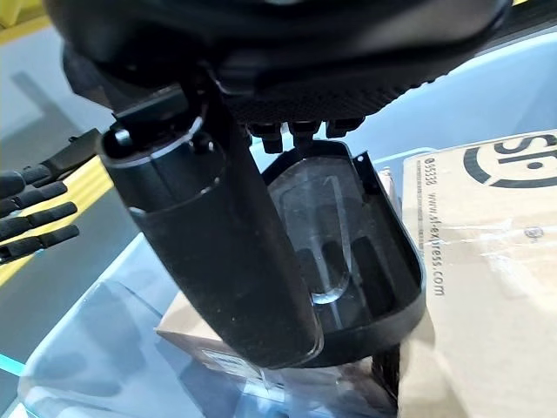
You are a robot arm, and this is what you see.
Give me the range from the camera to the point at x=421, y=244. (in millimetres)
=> Around 213 mm.
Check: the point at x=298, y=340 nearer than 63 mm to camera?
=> no
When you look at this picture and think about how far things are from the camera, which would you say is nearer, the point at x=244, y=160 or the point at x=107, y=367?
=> Closer: the point at x=244, y=160
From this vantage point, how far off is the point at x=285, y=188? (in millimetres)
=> Roughly 318 mm.
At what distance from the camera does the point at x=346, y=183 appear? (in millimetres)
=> I'd say 265 mm.
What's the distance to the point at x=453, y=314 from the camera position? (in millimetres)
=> Somewhere near 164 mm.
